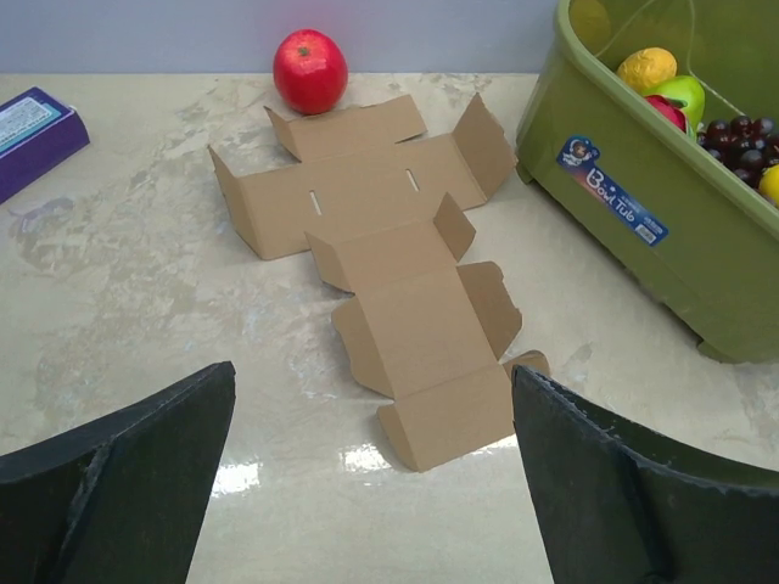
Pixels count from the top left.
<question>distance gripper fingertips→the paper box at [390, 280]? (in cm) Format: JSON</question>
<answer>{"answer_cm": 29.7}</answer>
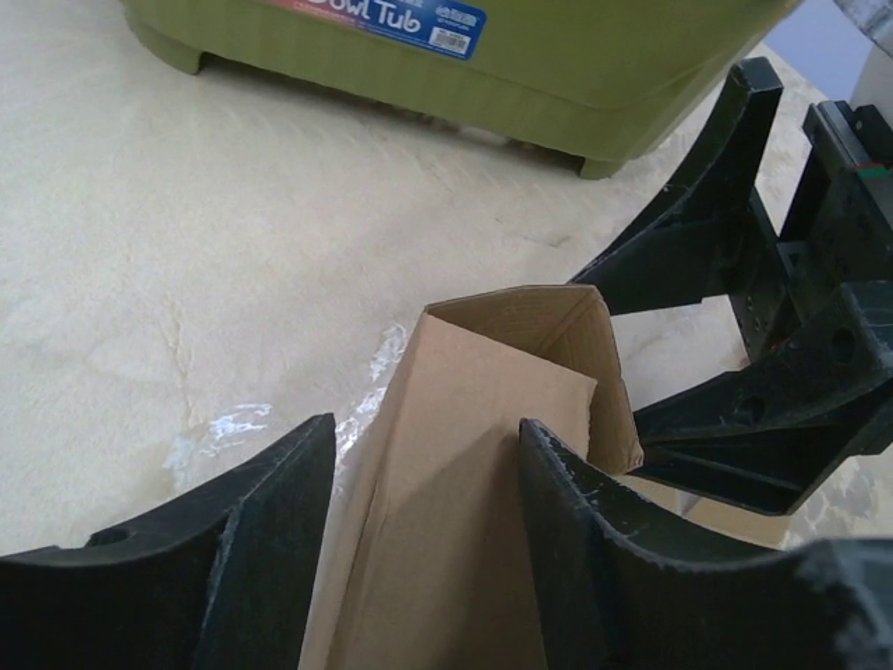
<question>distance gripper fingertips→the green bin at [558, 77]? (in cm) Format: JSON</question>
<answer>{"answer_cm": 21.5}</answer>
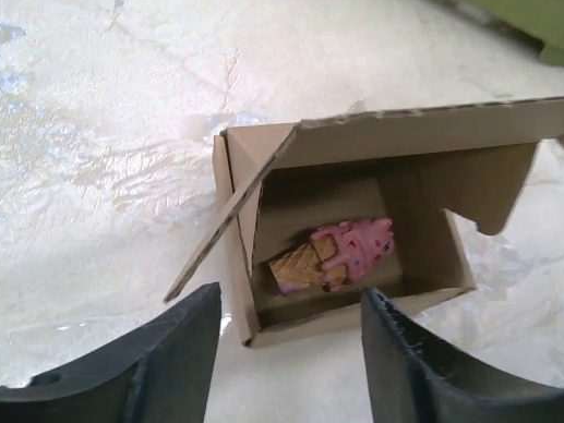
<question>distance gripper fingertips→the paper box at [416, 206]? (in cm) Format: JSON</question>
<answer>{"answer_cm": 12.6}</answer>
